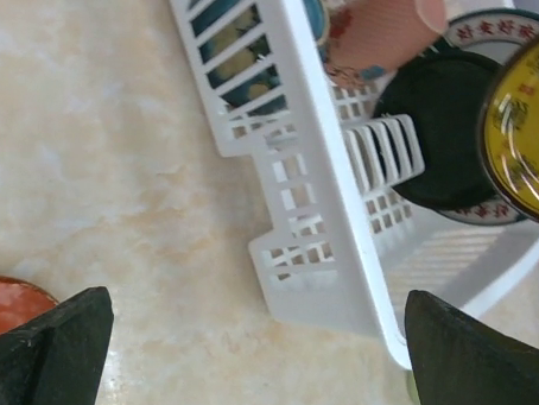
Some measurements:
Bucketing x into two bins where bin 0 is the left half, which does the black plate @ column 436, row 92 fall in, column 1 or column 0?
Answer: Column 1.
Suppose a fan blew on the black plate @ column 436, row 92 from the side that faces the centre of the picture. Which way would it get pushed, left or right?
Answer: Right.
